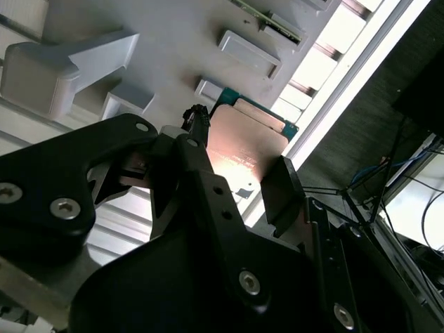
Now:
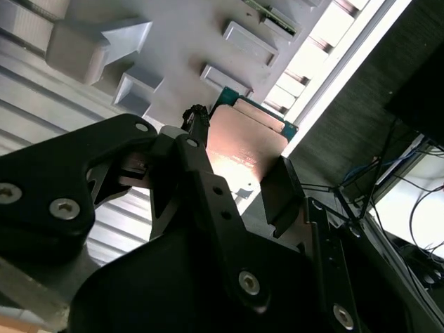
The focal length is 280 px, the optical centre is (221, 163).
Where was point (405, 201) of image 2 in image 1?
[416, 203]
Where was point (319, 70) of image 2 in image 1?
[327, 80]
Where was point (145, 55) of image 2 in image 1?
[133, 70]
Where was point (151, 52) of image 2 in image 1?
[139, 67]
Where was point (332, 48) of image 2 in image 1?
[342, 55]
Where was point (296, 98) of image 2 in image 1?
[302, 110]
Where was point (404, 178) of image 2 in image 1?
[415, 178]
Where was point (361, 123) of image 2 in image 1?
[368, 123]
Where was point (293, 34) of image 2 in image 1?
[297, 42]
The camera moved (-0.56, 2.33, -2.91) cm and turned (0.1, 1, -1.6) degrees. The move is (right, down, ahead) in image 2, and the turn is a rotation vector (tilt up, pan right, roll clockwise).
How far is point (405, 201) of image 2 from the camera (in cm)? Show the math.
In image 1: (416, 203)
Lens distortion: small
Corrected for the turn = (416, 203) rotated by (-0.1, -1, 1.6) degrees = (408, 208)
Shift in y = 208 - 201 = 7 px, too small to triangulate
Depth ~ 125.8 cm
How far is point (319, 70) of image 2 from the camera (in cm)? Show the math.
In image 1: (327, 80)
Lens distortion: small
Corrected for the turn = (327, 80) rotated by (-0.1, -1, 1.6) degrees = (324, 84)
Shift in y = 84 - 70 = 14 px
Pixels from centre = 84 - 163 = -79 px
Depth = (focal length * move down - pixels from centre * move ahead) / shift = (280 * 2.33 - (-79) * (-2.91)) / 14 = (652.4 - 229.89) / 14 = 422.51 / 14 = 30.2 cm
